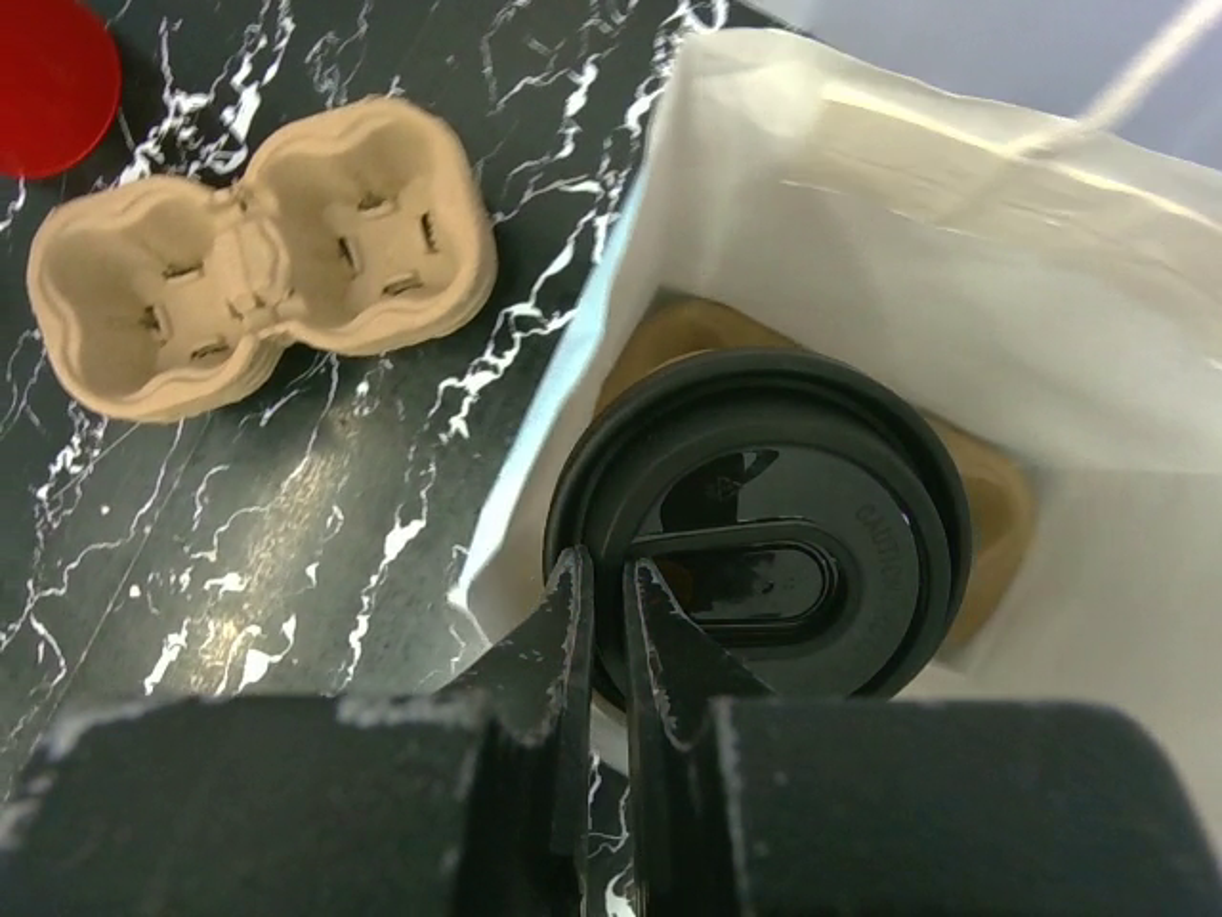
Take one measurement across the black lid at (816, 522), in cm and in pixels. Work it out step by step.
Real size ≈ 8.4 cm
Edge pixels: (547, 531), (967, 517)
Size in the image = √((967 − 547)² + (531 − 517)²) = 420 px
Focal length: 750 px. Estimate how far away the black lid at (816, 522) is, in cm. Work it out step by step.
Distance from the camera = focal length × real size ÷ size in the image = 750 × 8.4 ÷ 420 = 15.0 cm
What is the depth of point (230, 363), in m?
0.345
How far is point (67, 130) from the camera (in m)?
0.396
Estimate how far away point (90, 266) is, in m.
0.363
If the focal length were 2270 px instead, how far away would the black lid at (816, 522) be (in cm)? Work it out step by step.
Distance from the camera = focal length × real size ÷ size in the image = 2270 × 8.4 ÷ 420 = 45.4 cm
